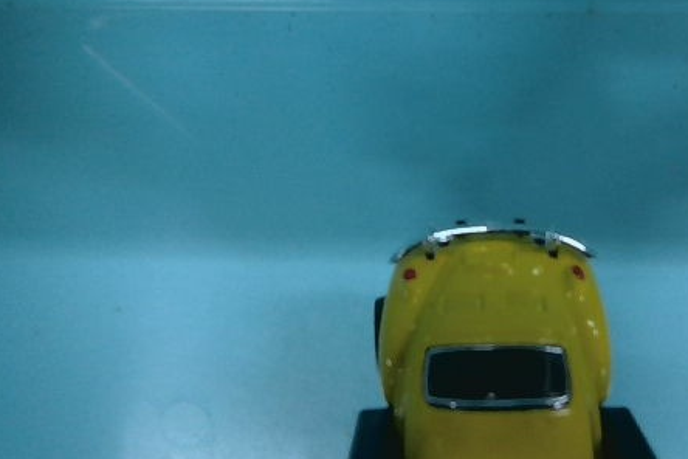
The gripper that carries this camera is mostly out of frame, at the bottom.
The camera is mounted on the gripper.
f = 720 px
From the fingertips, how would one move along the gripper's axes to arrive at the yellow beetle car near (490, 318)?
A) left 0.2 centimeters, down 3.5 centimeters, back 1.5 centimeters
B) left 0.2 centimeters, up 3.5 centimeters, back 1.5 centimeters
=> B
